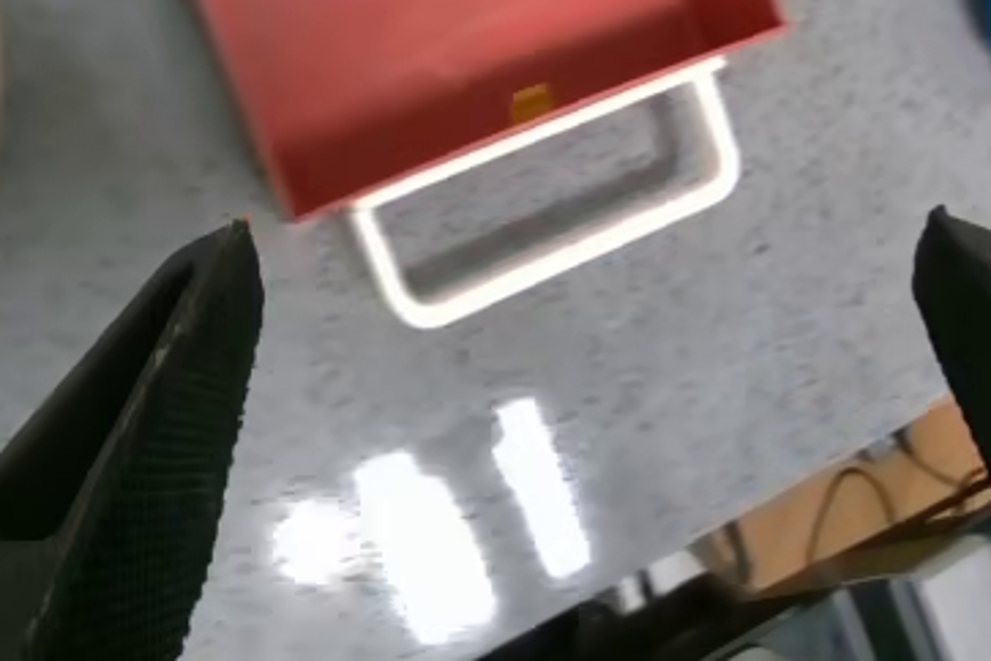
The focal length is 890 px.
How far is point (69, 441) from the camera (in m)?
0.082
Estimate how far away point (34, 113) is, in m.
0.307
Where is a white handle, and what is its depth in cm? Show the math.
Pixel: (585, 244)
Edge pixels: (371, 273), (730, 126)
Apparent size = √((730 - 371)² + (273 - 126)²) = 388 px
Physical size ≈ 15.2 cm
Depth = focal length × physical size / apparent size = 890 × 15.2 / 388 = 34.9 cm
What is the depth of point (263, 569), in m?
0.335
